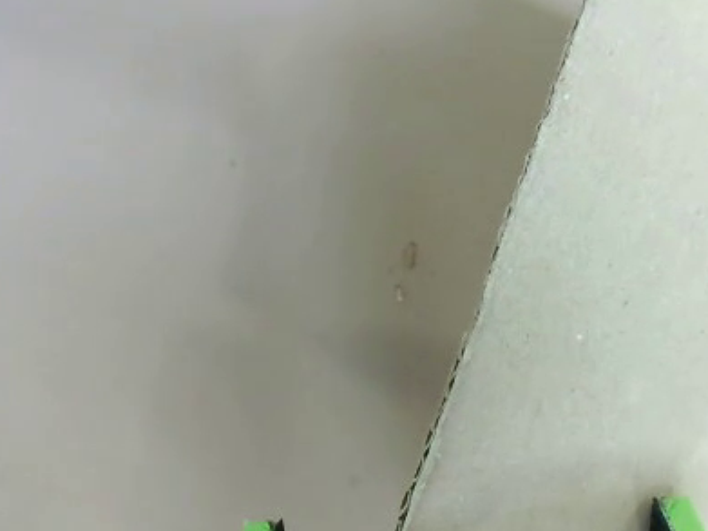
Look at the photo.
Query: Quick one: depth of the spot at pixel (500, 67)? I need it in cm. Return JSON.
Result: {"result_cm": 23.3}
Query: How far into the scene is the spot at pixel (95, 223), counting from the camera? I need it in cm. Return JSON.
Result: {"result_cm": 23.2}
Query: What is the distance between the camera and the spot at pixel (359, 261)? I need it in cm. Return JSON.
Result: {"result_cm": 24.0}
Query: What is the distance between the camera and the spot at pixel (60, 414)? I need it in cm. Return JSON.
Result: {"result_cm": 24.2}
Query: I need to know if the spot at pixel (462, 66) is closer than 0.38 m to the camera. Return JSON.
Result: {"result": true}
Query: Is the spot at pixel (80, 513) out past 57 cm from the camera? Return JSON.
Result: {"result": false}
